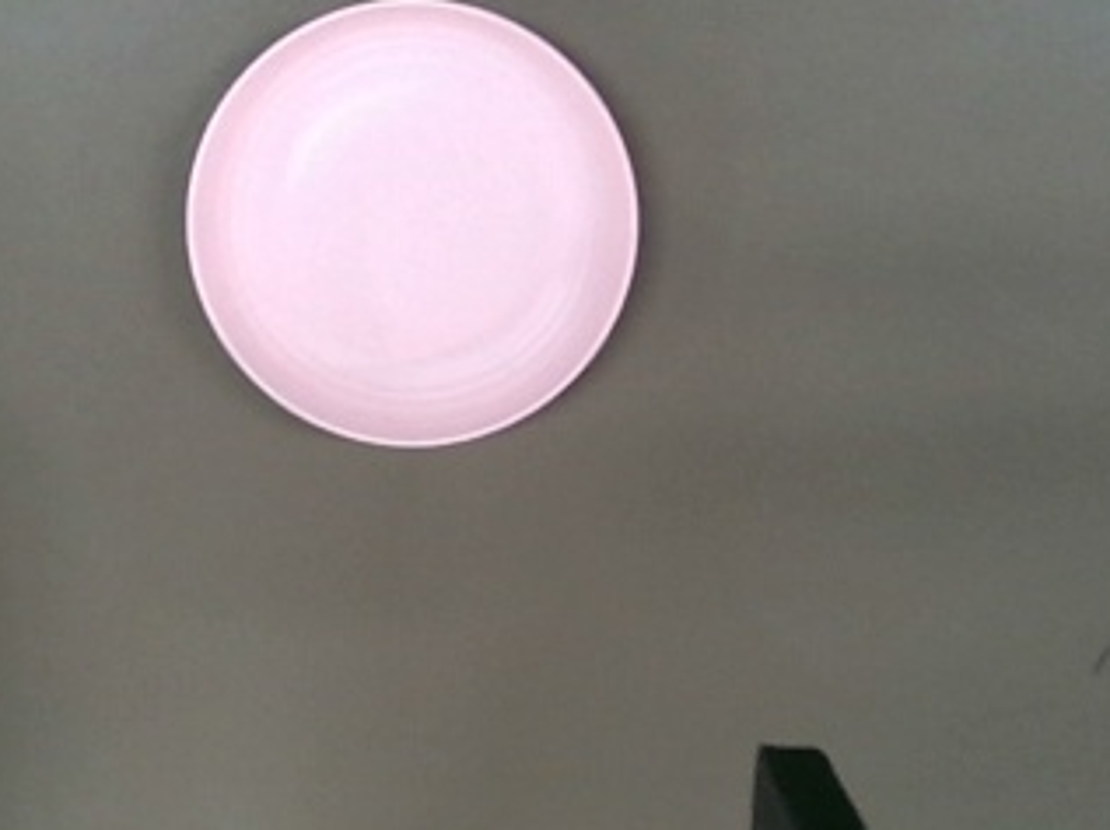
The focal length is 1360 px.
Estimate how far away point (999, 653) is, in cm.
64.0
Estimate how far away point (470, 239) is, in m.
0.614
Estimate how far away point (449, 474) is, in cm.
63.3
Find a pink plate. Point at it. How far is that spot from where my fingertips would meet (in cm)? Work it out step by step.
Where the fingertips would meet: at (352, 829), depth: about 16.4 cm
Pink plate: at (414, 194), depth: about 61.1 cm
Ahead = object depth - fingertip depth = 61.1 - 16.4 = 44.7 cm
Right of the fingertips: about 0.0 cm
Down from the fingertips: about -11.7 cm
Distance = sqrt(ahead^2 + right^2 + down^2) = sqrt(44.7^2 + 0.0^2 + (-11.7)^2) = 46.2 cm
